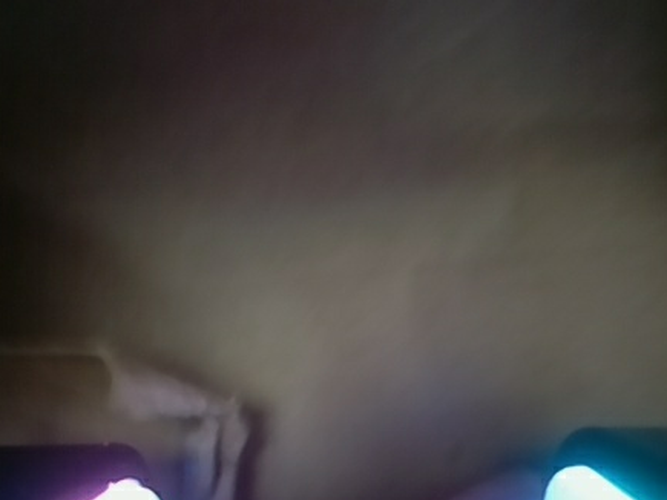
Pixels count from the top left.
Q1. If I'm looking through this camera, how far away is the spot at [287, 289], in cm? Return JSON.
A1. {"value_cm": 8.9}

Q2. What's the spatial distance between the spot at [617, 141] and the spot at [413, 141], in cm? Return JSON.
A2. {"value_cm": 3.6}

Q3. Could you estimate how far the spot at [575, 229] is from the camera, in cm? Return JSON.
A3. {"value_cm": 8.9}

